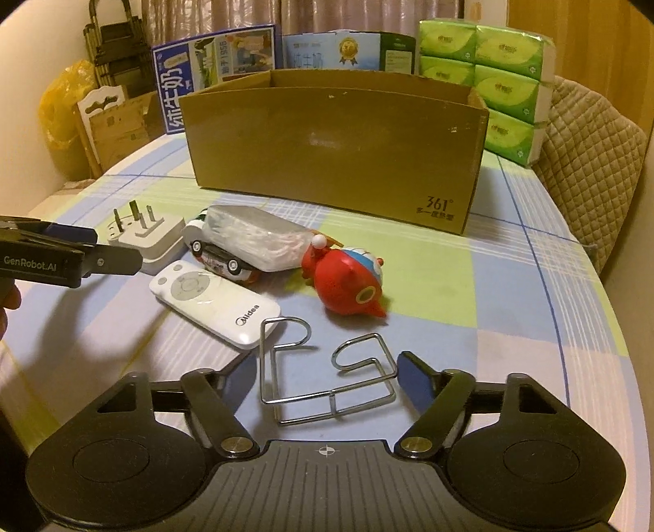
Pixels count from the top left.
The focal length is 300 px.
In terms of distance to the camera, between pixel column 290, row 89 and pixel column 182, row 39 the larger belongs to pixel column 182, row 39.
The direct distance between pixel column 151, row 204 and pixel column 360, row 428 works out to 14.5 inches.
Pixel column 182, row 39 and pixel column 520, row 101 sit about 25.7 inches from each other.
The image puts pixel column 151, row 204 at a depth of 13.8 inches.
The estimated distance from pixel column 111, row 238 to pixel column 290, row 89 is 9.1 inches.
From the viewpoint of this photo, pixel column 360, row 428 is 6.0 inches away.
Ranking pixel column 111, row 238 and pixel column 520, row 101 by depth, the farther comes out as pixel column 520, row 101.
